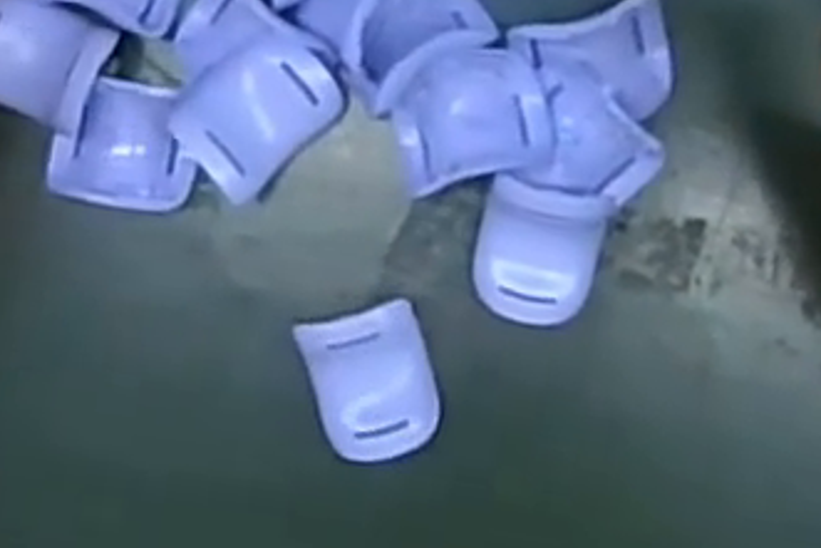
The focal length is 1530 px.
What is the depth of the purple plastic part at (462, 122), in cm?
37.6
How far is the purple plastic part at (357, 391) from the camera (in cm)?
38.1
